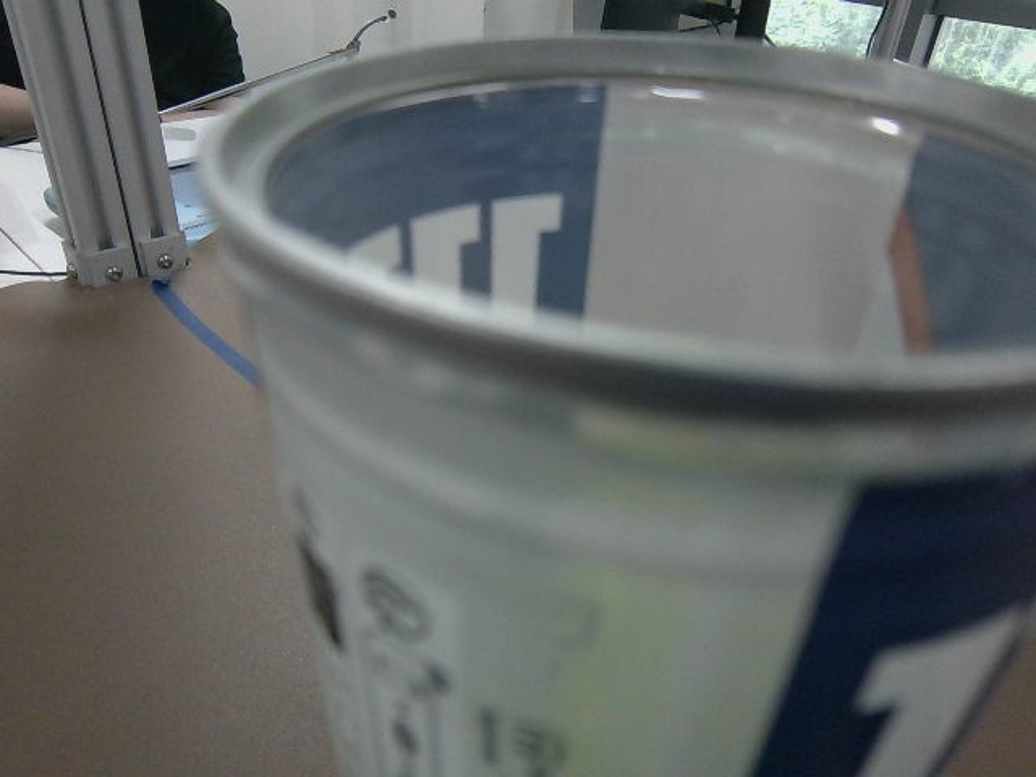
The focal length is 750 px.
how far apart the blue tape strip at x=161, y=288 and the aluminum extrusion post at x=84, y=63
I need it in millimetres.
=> 134 millimetres
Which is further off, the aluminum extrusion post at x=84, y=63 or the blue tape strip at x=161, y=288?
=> the blue tape strip
